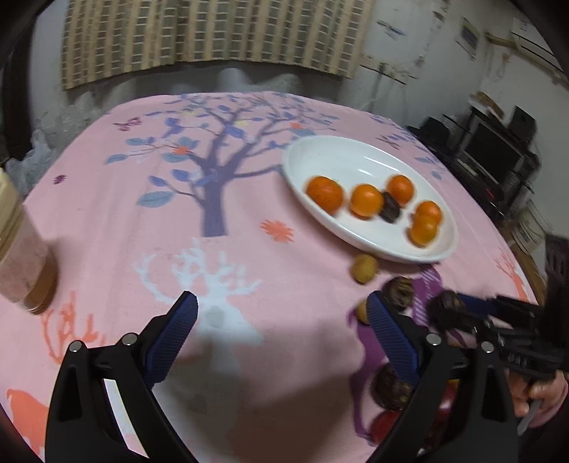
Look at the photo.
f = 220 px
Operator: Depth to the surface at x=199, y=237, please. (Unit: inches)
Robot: 7.5 in
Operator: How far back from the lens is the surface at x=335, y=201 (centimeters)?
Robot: 20.8 cm
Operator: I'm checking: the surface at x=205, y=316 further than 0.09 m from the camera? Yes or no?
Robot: yes
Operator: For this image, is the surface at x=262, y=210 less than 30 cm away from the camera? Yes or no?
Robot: yes
